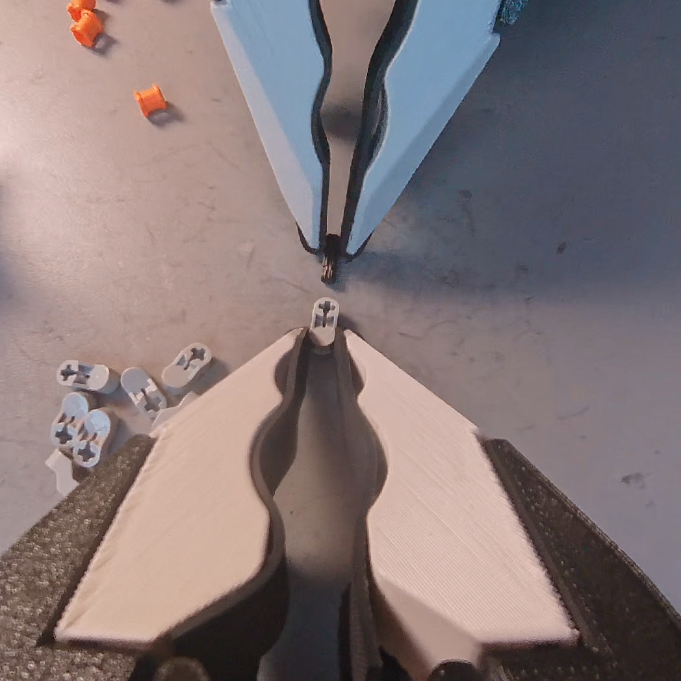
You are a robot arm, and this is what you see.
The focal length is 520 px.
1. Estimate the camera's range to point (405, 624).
0.065 metres
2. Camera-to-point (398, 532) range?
0.076 metres
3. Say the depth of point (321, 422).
0.148 metres
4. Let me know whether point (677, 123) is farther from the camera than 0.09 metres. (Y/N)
Y
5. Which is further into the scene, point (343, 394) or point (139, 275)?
point (139, 275)
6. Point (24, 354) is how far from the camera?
0.150 metres
